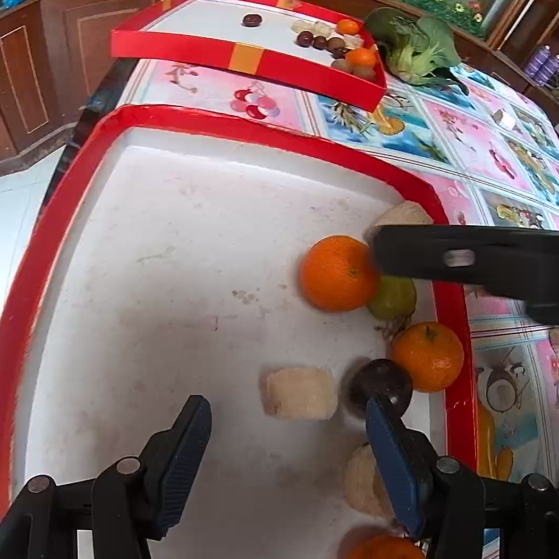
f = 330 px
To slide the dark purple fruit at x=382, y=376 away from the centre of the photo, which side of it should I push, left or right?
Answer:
left
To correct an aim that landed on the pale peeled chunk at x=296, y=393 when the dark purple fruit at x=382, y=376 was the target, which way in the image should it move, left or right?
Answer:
right
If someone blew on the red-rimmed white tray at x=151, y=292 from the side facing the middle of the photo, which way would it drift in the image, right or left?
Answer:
left
